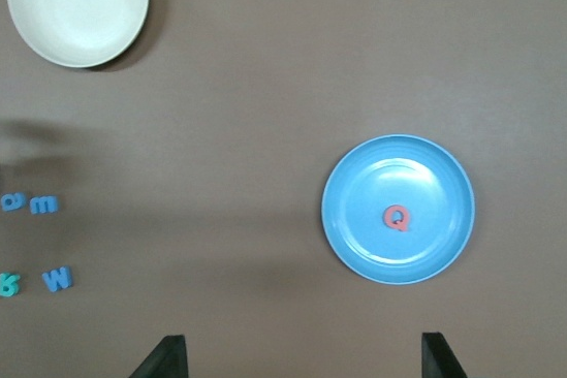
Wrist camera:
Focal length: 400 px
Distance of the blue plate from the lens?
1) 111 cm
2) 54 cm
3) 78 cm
2
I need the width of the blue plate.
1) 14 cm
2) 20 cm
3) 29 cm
2
